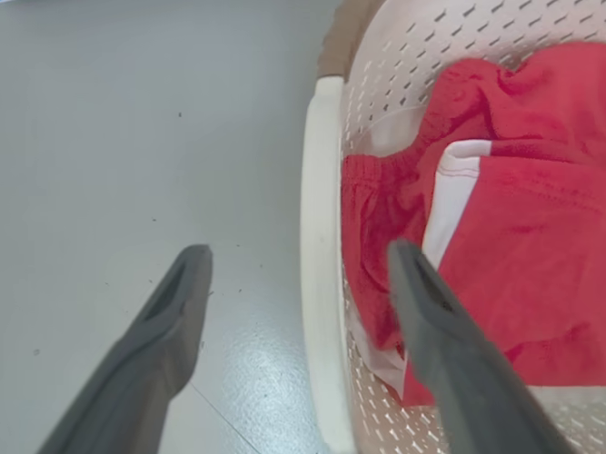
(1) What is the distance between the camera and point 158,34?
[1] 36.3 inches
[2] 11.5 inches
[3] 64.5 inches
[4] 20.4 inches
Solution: 2
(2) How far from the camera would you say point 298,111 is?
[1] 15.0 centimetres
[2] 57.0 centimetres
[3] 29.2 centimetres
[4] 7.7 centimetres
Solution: 3
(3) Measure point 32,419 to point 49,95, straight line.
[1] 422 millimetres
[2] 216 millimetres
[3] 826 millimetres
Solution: 2
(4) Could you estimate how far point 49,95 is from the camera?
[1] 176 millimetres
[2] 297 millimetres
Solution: 2
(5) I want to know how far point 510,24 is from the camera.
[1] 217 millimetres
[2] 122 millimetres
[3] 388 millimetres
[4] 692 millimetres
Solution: 1
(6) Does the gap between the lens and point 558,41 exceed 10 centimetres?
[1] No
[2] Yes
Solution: 2
